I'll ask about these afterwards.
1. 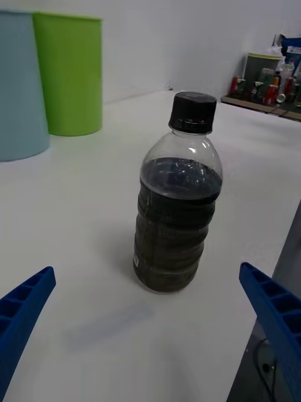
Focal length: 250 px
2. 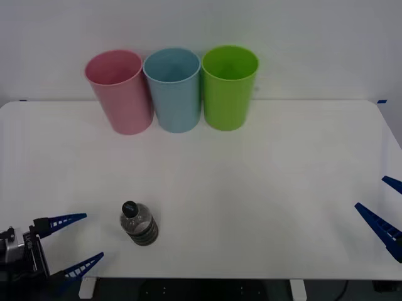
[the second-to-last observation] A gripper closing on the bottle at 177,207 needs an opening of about 6.3 centimetres.
